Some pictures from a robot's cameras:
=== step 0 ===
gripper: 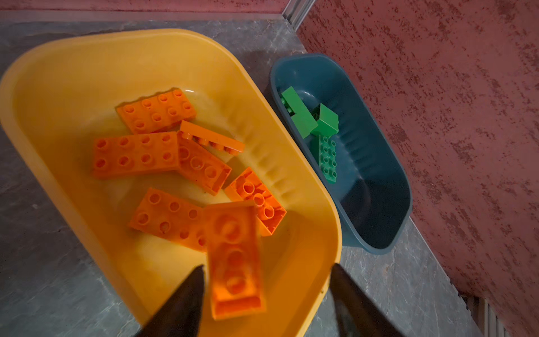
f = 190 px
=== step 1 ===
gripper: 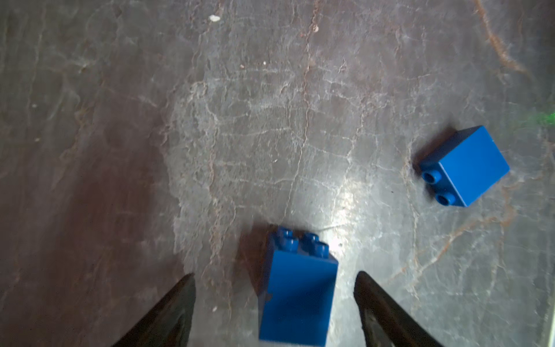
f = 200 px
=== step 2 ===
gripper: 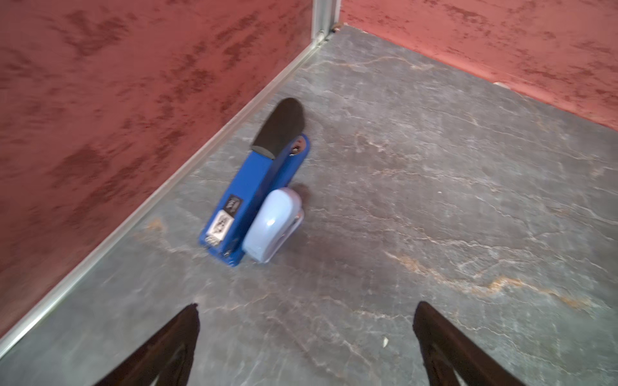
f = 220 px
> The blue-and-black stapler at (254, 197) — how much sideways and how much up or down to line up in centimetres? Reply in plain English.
Centering the claw on the blue-and-black stapler at (254, 197) means moving it 4.1cm to the left and 0.4cm up.
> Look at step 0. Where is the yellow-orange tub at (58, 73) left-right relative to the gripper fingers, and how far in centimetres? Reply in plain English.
The left/right displacement of the yellow-orange tub at (58, 73) relative to the tool tip is 13.5cm to the left.
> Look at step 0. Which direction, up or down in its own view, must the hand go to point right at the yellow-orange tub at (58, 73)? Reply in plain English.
For the jaws to point directly at the yellow-orange tub at (58, 73), the camera frame direction is up.
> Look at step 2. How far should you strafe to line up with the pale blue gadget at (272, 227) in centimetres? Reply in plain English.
The left-right offset of the pale blue gadget at (272, 227) with respect to the end effector is 2.5cm to the left.
